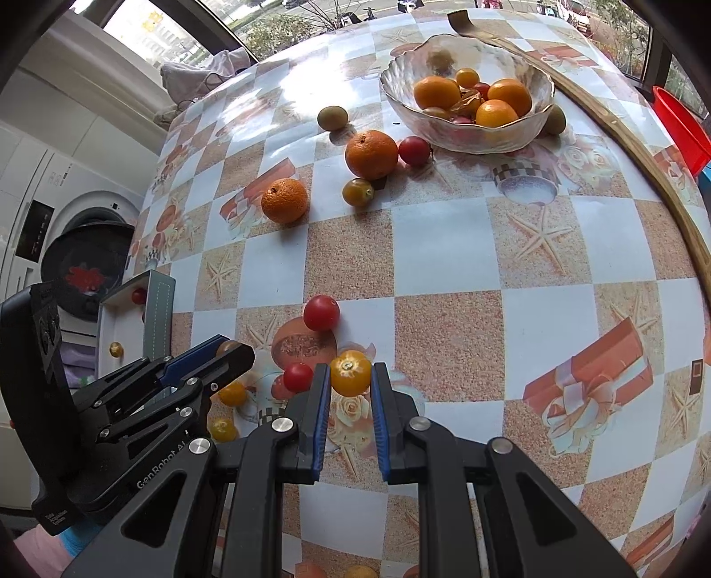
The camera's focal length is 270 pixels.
Question: Which lies at a shorter distance from the camera: the point at (294, 258) or the yellow-orange tomato at pixel (350, 372)?
Answer: The yellow-orange tomato at pixel (350, 372).

Question: Camera distance of the point at (571, 409) in cm?
Answer: 11.0 cm.

Question: need distance the yellow-orange tomato at pixel (350, 372) to the point at (551, 301)
Report lengths in cm.
Answer: 12.3 cm.

Question: Of the two, the point at (371, 372) and the point at (198, 149), which is closest to the camera?
Answer: The point at (371, 372).

Question: Find the distance between the point at (192, 126) and the camera. Report lengths in cm.
Answer: 36.8 cm.

Question: please estimate depth for the point at (551, 301)
Report lengths in cm.
Answer: 12.9 cm.

Question: Estimate how far from the lens the point at (255, 379) is. Report lengths in cm.
Answer: 19.7 cm.

Question: how far is the point at (198, 149) from the point at (294, 258) in real life
Report lengths in cm.
Answer: 30.9 cm.

